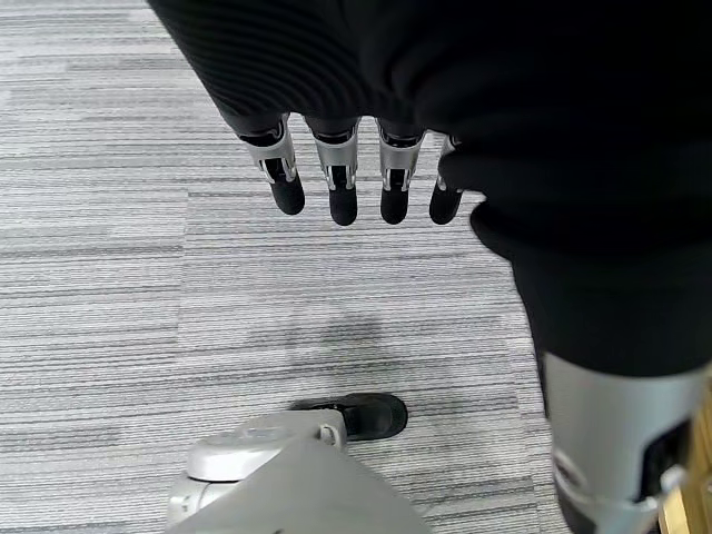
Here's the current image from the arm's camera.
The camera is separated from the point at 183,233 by 580 mm.
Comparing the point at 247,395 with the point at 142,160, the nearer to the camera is the point at 247,395.
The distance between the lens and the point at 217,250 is 577 mm.
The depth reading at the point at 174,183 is 601 mm.
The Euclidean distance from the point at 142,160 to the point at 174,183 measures 70 mm.
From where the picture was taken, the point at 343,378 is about 537 mm away.
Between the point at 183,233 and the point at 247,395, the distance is 288 mm.
